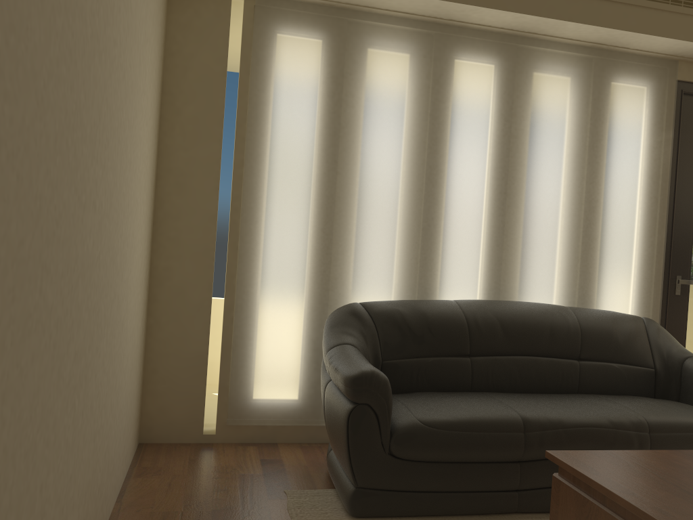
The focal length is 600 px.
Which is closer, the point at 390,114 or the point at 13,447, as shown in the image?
the point at 13,447

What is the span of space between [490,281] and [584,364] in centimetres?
74

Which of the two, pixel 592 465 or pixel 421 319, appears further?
pixel 421 319

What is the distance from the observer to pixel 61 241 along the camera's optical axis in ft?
4.60

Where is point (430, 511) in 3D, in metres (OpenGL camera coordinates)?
(0.37, -1.10, -2.64)

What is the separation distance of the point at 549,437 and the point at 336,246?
1567 mm

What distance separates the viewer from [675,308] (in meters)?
4.13

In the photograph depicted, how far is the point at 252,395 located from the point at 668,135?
10.5 feet

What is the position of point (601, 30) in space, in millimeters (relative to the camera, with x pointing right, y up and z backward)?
(1548, 1396, -3645)

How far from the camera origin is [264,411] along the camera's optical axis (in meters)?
3.50

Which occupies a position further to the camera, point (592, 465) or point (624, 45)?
point (624, 45)

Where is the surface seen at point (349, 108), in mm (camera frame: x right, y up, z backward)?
(18, 900, -3570)

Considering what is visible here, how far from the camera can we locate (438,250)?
371 cm

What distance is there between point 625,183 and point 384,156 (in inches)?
65.6

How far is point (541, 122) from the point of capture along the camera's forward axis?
3838 millimetres

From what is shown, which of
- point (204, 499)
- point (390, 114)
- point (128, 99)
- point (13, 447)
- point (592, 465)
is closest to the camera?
point (13, 447)

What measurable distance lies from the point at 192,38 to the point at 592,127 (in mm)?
2558

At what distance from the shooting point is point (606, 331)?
11.5 ft

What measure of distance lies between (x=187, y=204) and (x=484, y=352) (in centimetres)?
186

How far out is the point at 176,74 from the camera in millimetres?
3375

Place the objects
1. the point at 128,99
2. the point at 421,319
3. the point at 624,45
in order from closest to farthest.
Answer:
1. the point at 128,99
2. the point at 421,319
3. the point at 624,45

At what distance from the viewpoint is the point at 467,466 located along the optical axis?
8.77ft

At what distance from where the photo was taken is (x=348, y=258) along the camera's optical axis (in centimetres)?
359
